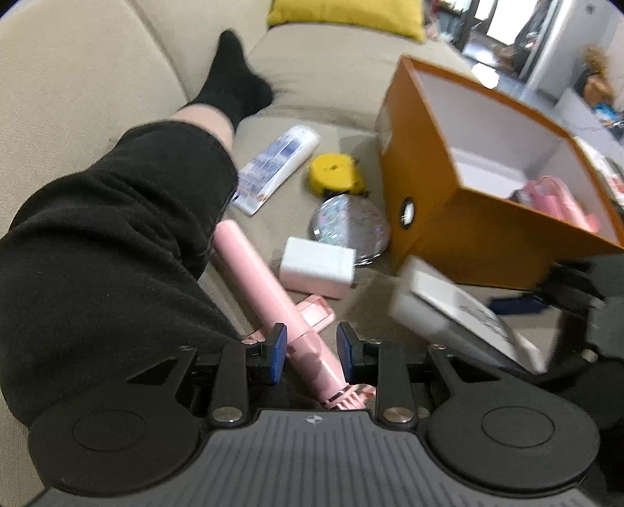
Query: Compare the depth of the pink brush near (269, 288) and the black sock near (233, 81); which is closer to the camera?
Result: The pink brush.
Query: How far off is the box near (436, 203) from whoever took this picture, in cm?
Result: ~16.9 cm.
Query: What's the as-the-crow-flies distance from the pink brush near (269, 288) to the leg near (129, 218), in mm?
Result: ~104 mm.
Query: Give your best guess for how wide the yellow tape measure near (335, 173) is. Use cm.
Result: ~5.2 cm.
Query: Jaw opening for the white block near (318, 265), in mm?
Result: ~52 mm.
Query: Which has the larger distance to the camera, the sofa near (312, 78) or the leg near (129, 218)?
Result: The sofa.
